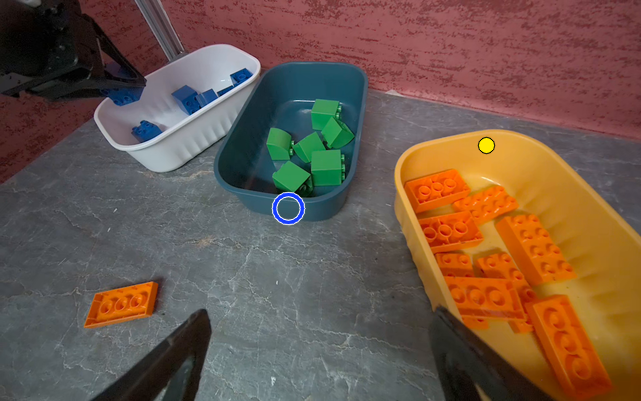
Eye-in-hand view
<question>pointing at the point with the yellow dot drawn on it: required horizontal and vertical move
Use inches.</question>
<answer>It needs 7.7 in to the right and 0.7 in up.</answer>
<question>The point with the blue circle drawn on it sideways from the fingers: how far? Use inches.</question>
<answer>Should be 1.1 in to the left.</answer>
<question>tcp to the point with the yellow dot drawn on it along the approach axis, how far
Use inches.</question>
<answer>7.4 in along the approach axis.</answer>
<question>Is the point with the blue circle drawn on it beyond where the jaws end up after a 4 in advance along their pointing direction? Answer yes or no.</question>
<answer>Yes.</answer>
